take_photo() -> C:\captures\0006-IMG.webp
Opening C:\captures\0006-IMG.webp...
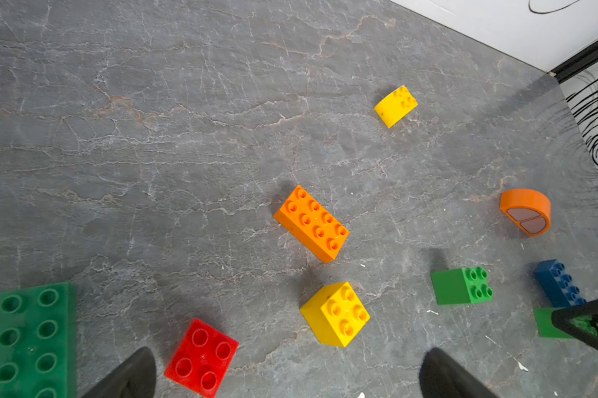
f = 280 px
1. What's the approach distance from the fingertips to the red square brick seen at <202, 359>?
around 1.6 inches
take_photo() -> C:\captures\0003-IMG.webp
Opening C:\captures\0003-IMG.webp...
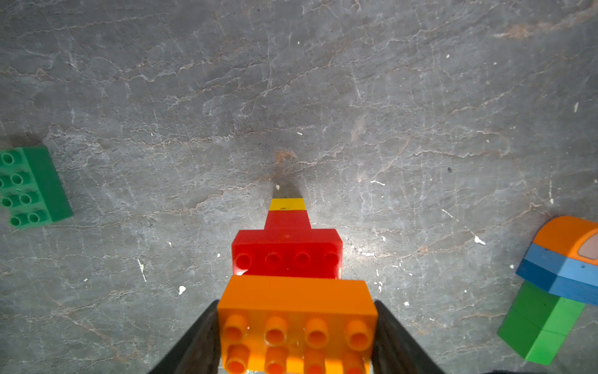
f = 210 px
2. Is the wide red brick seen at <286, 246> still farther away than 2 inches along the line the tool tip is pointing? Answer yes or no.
no
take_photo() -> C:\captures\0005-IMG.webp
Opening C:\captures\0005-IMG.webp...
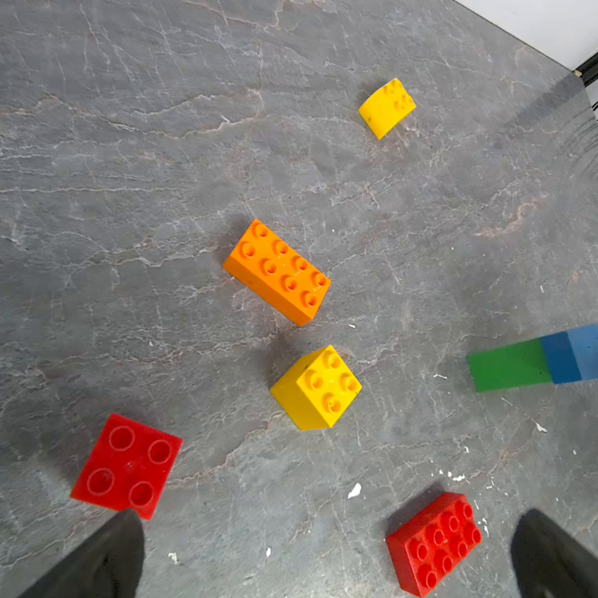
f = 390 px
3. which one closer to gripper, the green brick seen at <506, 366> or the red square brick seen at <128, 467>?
the red square brick
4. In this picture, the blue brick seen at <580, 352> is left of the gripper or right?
right
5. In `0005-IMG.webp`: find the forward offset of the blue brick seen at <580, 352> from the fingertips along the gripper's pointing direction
around 5.7 inches
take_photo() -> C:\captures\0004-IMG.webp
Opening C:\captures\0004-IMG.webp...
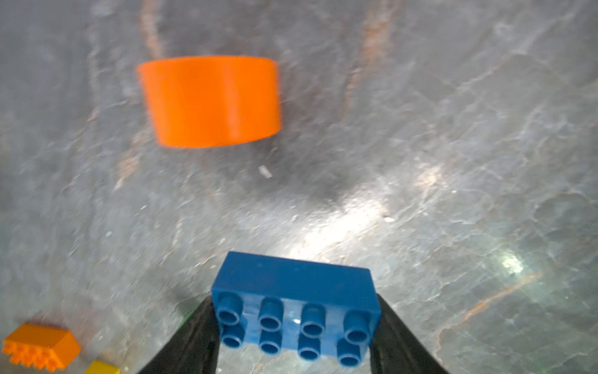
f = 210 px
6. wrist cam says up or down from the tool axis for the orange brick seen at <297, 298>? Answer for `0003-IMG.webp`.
up
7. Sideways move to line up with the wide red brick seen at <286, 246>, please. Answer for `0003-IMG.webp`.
left 0.2 inches
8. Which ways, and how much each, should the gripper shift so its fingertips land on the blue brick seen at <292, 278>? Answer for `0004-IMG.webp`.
left 0.0 inches, then up 0.8 inches, then back 0.1 inches
